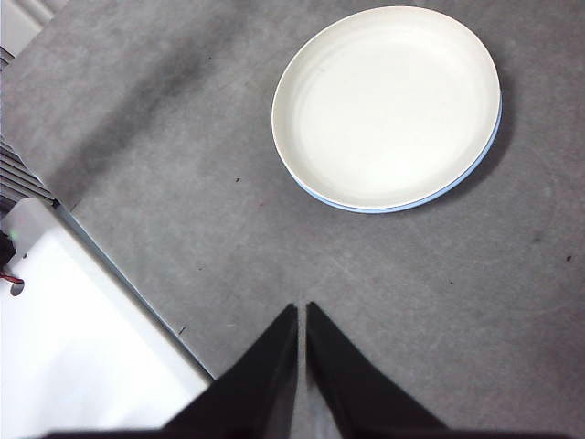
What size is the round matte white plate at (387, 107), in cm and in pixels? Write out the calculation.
Physical size ~ 19.8 cm
Edge pixels: (282, 161), (490, 57)
Apparent size = sqrt((490 - 282)**2 + (161 - 57)**2) = 233 px
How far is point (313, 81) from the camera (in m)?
0.424
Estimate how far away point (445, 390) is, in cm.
30.2
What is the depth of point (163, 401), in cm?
36.3
